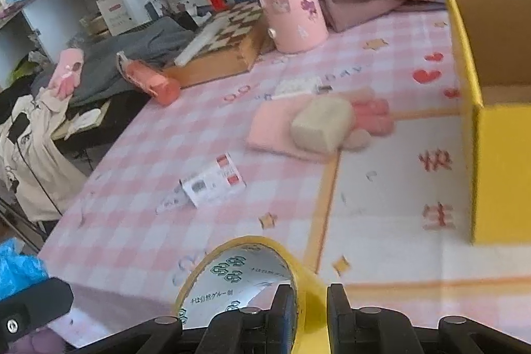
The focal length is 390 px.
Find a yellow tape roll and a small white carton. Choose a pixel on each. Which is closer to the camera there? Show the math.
Yellow tape roll: pixel (242, 275), depth ≈ 16.9 cm
Small white carton: pixel (214, 182), depth ≈ 36.6 cm
Compare the depths: 16.9 < 36.6
Closer: yellow tape roll
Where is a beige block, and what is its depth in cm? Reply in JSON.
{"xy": [323, 124], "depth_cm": 34.8}
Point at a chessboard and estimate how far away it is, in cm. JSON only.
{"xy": [227, 37], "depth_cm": 57.9}
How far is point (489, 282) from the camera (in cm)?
23.4
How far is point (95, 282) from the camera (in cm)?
34.5
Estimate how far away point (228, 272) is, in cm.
16.7
